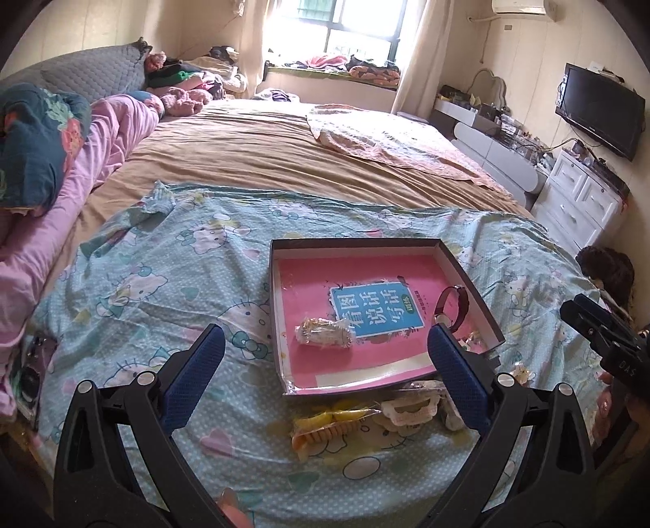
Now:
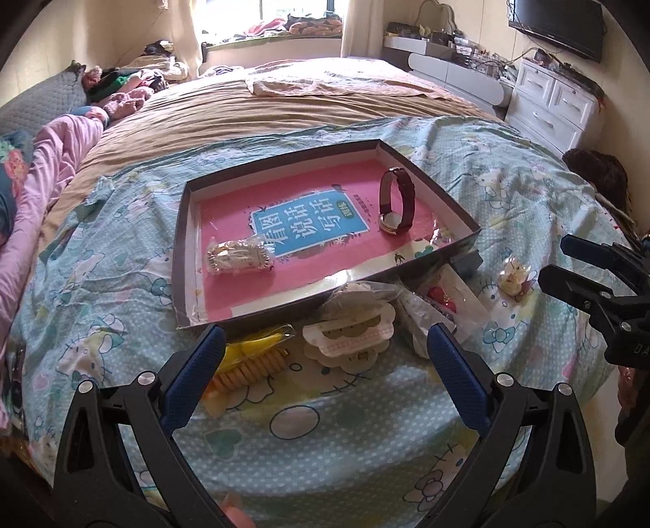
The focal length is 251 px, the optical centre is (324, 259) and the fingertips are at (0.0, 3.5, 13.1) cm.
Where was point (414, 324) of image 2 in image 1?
[449, 407]
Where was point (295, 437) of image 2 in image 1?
[360, 478]
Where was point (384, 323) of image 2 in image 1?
[432, 405]
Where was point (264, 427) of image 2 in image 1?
[339, 471]
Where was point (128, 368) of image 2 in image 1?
[206, 411]
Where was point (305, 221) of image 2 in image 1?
[377, 309]
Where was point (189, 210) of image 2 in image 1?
[273, 269]
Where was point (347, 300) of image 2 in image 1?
[416, 391]
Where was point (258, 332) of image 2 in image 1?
[344, 402]
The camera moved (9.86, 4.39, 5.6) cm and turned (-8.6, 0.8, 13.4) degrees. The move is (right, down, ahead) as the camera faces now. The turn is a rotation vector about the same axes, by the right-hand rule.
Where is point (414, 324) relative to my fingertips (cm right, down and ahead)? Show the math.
Same point in image 1: (449, 407)
Lens distortion: too large to triangulate
Estimated depth ≈ 18.8 cm
Right of the camera ≈ 7.2 cm
Down from the camera ≈ 5.2 cm
From the fingertips = (right, down, depth) - fingertips = (7.2, 5.2, 18.8) - (0.0, 3.5, 13.1) = (7.2, 1.7, 5.7) cm
Is that point where the fingertips would close? no
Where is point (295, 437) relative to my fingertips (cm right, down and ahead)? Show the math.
Same point in image 1: (360, 478)
Lens distortion: too large to triangulate
Estimated depth ≈ 14.7 cm
Right of the camera ≈ -2.1 cm
Down from the camera ≈ 12.9 cm
From the fingertips = (right, down, depth) - fingertips = (-2.1, 12.9, 14.7) - (0.0, 3.5, 13.1) = (-2.1, 9.4, 1.6) cm
Is that point where the fingertips would close? no
